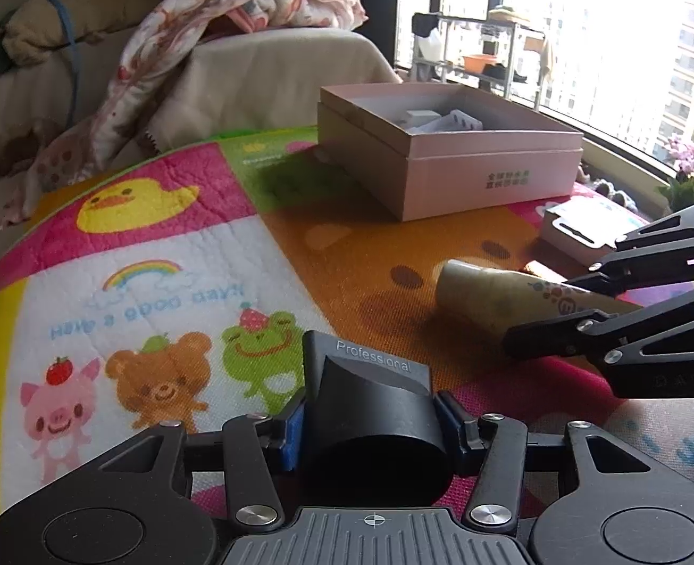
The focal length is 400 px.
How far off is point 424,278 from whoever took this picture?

24.0 cm

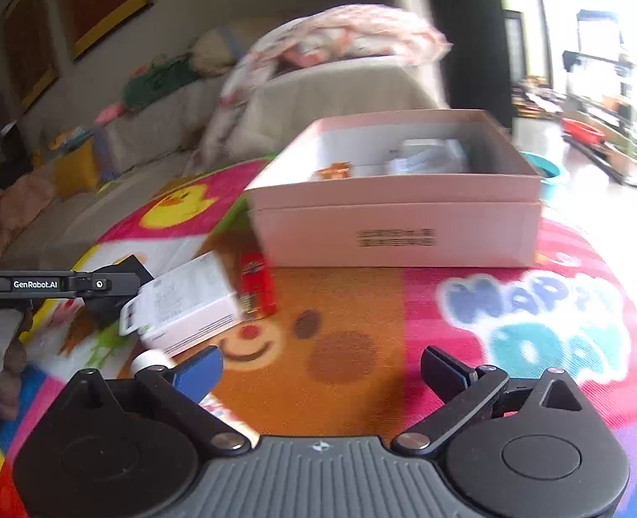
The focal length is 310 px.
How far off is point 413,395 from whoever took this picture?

13.9 cm

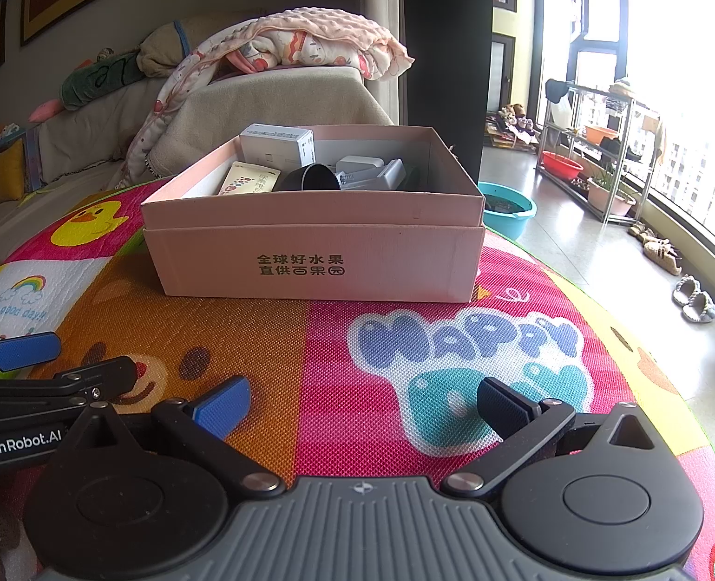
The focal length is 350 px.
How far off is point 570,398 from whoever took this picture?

14.7 cm

